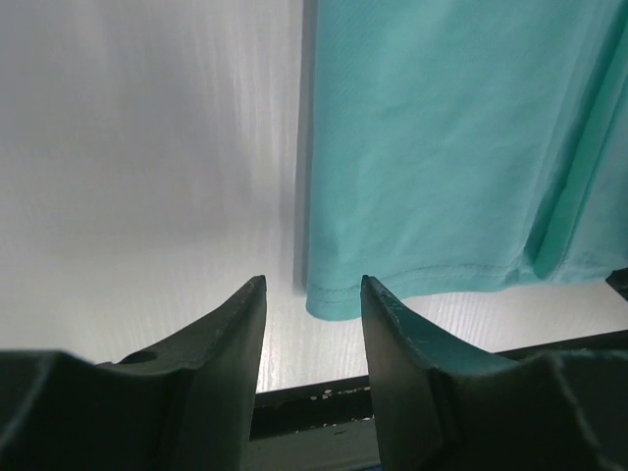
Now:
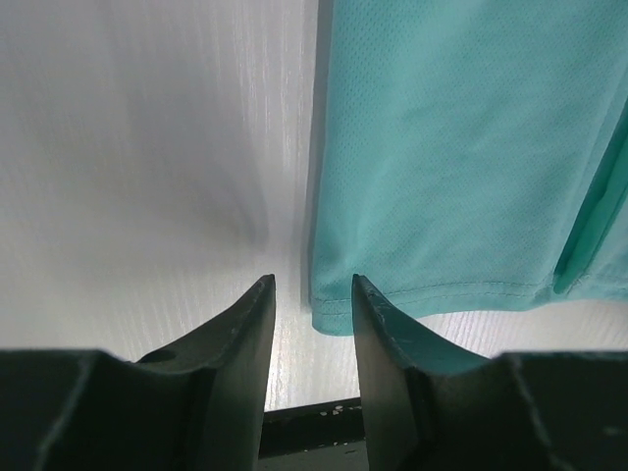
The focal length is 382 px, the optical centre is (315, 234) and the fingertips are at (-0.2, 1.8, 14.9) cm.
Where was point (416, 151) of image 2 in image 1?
[395, 146]
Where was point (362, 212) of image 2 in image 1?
[351, 203]
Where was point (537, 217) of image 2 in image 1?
[503, 204]
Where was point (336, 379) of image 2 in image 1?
[324, 360]
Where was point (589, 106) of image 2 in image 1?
[544, 103]
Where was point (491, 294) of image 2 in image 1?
[465, 277]
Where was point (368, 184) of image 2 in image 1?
[355, 178]
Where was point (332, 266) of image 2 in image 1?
[327, 255]
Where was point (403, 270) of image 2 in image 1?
[388, 257]
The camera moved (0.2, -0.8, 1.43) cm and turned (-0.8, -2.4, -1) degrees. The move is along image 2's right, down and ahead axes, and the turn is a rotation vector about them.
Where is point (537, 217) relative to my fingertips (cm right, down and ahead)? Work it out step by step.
Same point in image 1: (503, 204)
Lens distortion: small
Corrected for the turn = (503, 204) rotated by (0.8, 2.4, 1) degrees = (524, 201)
Parallax in y = 201 - 217 = -16 px
Pixels from centre = 201 - 234 = -33 px
Depth = (focal length * move down - pixels from centre * move ahead) / parallax = (382 * (-0.8) - (-33) * 1.43) / (-16) = (-305.6 - (-47.19)) / (-16) = -258.41 / (-16) = 16.2 cm
Right of the camera = (x - centre x) * depth / focal length = (537 - 315) * 16.2 / 382 = 9.4 cm
Down from the camera = (y - centre y) * depth / focal length = (217 - 234) * 16.2 / 382 = -0.7 cm
From the fingertips = (right, down, depth) - fingertips = (9.4, -0.7, 16.2) - (-0.2, 1.8, 14.9) = (9.6, -2.5, 1.3) cm
Is that point where the fingertips would close? no
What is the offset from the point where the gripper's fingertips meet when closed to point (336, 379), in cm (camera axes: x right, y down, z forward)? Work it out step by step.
Same point in image 1: (324, 360)
Lens distortion: small
Corrected for the turn = (324, 360) rotated by (0.8, 2.4, 1) degrees = (338, 355)
Parallax in y = 355 - 379 = -24 px
Pixels from centre = 355 - 234 = 121 px
Depth = (focal length * move down - pixels from centre * move ahead) / parallax = (382 * (-0.8) - 121 * 1.43) / (-24) = (-305.6 - 173.03) / (-24) = -478.63 / (-24) = 19.9 cm
Right of the camera = (x - centre x) * depth / focal length = (336 - 315) * 19.9 / 382 = 1.1 cm
Down from the camera = (y - centre y) * depth / focal length = (379 - 234) * 19.9 / 382 = 7.6 cm
From the fingertips = (right, down, depth) - fingertips = (1.1, 7.6, 19.9) - (-0.2, 1.8, 14.9) = (1.3, 5.8, 5.0) cm
Is that point where the fingertips would close? no
